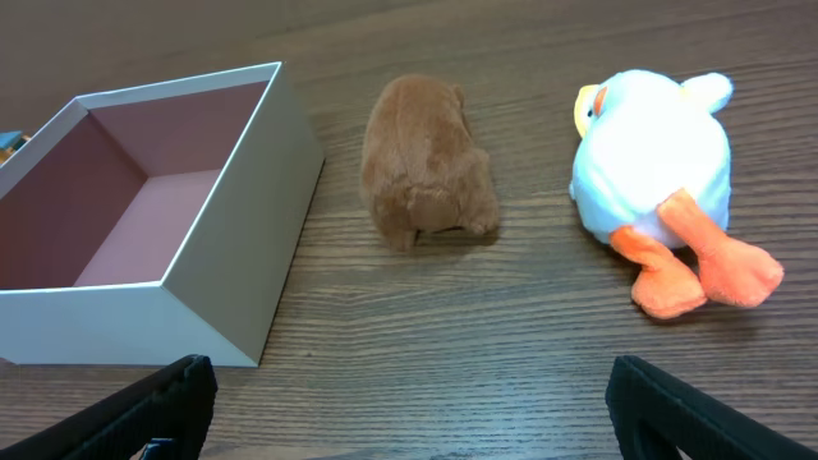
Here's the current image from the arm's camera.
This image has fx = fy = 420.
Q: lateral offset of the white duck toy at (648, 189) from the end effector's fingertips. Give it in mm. right 122 mm
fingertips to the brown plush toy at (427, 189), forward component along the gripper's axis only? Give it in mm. 149 mm
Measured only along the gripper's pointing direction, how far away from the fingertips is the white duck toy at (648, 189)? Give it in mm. 127 mm
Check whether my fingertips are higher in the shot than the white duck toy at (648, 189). no
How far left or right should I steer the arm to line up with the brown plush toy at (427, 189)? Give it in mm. right 11 mm
